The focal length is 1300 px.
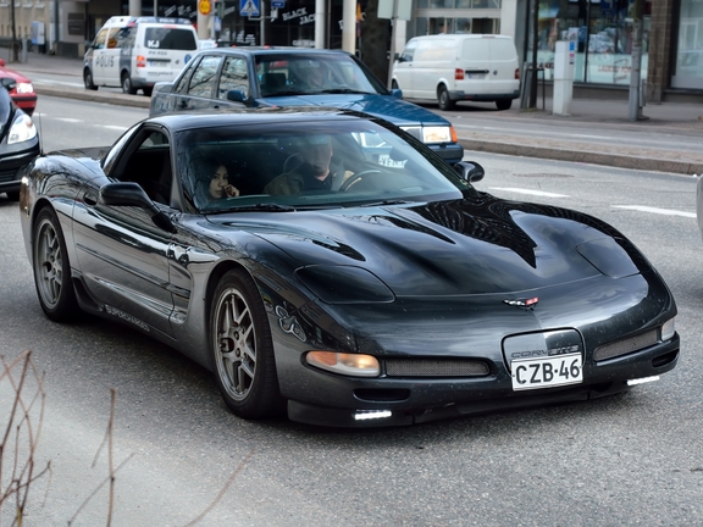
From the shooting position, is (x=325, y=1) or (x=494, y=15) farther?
(x=325, y=1)

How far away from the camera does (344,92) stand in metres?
14.6

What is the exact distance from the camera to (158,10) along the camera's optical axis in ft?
219

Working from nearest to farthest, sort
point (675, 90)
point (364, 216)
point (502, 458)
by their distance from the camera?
point (502, 458)
point (364, 216)
point (675, 90)

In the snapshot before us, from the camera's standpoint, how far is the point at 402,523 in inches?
162

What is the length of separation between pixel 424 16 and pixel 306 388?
139 feet

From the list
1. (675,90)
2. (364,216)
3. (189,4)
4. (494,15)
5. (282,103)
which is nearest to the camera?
(364,216)

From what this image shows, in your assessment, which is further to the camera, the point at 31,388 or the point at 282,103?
the point at 282,103

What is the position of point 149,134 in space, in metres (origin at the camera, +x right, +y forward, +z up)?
(-1.05, 6.80, 0.67)

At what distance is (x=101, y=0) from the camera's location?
71601 mm

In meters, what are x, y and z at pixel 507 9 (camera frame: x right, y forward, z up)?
(5.05, 42.24, 8.25)

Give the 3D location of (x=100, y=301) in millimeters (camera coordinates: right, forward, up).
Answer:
(-1299, 6750, -199)

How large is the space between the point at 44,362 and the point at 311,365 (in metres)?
2.04

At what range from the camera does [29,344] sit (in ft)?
22.4

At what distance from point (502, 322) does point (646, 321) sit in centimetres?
71

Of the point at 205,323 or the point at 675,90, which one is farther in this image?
the point at 675,90

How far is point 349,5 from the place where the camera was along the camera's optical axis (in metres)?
45.3

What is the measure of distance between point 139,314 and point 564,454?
232 centimetres

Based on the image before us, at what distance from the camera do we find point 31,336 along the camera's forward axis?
23.1 feet

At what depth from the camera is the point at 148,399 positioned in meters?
5.72

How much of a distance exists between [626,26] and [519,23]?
5.96m

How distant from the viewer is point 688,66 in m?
34.4

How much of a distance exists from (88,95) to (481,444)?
29.4 metres
